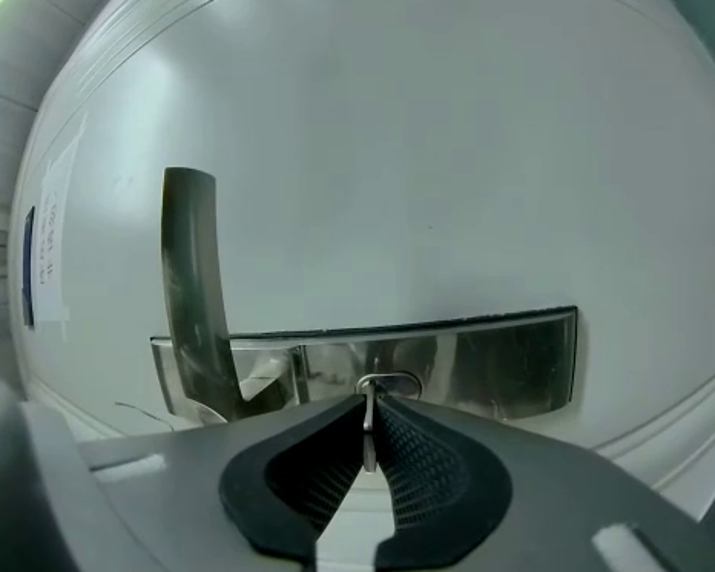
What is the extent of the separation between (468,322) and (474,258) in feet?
0.127

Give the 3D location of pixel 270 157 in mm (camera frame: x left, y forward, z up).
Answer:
(60, 143, 88)

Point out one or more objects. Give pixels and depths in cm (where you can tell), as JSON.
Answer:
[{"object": "key", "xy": [370, 405]}, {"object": "plate", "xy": [500, 361], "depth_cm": 12.5}, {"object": "handle", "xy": [189, 273], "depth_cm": 8.8}, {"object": "door", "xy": [422, 134], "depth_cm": 12.8}]

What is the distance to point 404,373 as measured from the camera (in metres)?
0.131

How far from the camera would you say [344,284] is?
13.8cm

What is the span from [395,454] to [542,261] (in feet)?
0.453

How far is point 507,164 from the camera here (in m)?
0.120

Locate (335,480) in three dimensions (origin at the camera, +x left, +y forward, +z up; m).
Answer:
(0.011, 0.079, -0.081)

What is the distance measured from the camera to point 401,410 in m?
0.088

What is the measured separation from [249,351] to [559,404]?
0.210 metres

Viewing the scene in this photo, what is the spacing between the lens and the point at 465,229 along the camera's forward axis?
126 millimetres

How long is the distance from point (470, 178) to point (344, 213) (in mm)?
80

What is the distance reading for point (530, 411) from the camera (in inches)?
4.88

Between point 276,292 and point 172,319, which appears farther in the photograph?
point 276,292

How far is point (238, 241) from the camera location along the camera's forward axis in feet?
0.487

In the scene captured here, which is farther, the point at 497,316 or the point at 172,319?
the point at 497,316

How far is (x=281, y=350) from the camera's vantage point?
0.136 meters

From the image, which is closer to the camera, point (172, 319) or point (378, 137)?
point (172, 319)
